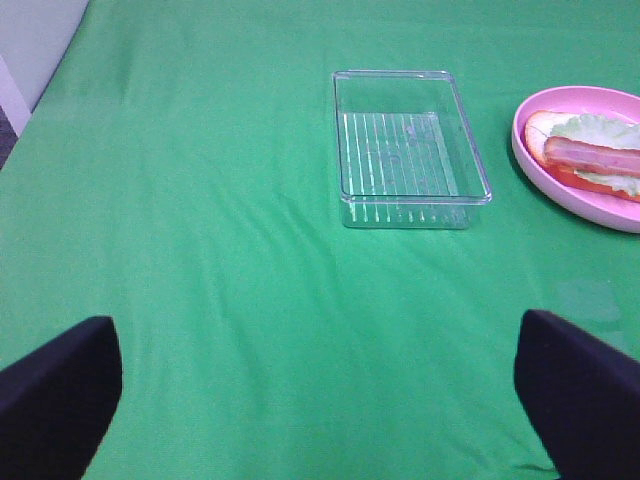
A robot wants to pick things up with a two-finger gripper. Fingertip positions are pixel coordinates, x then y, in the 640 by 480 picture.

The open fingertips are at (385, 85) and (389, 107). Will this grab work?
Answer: Yes

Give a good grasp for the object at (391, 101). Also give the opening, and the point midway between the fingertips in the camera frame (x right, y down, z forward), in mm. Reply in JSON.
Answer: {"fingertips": [[325, 160], [349, 160]], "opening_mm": 25, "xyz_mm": [21, -61, 517]}

